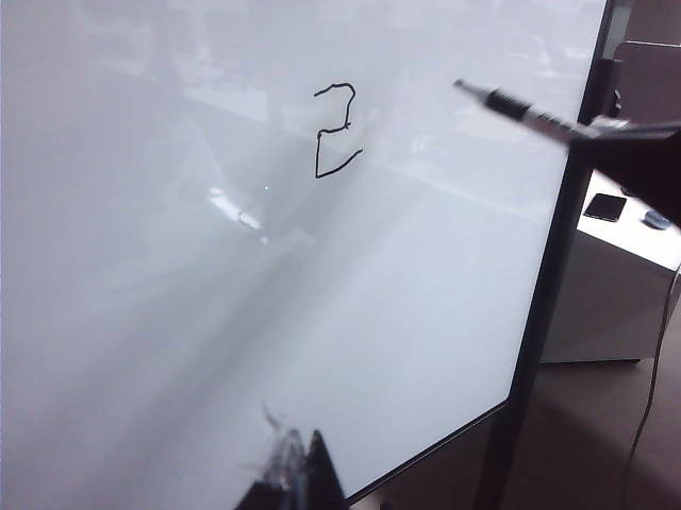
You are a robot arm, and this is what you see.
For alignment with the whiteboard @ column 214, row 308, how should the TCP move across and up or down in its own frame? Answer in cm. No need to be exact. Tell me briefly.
Go 9cm to the left and 12cm down.
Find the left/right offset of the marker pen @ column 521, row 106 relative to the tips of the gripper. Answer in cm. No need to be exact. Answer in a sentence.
Measured left/right from the fingertips, the marker pen @ column 521, row 106 sits 12cm to the right.
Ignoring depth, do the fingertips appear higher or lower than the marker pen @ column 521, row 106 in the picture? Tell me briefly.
In the picture, the fingertips appear lower than the marker pen @ column 521, row 106.
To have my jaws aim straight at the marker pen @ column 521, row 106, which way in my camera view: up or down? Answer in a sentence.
In the gripper's camera frame, the direction toward the marker pen @ column 521, row 106 is up.
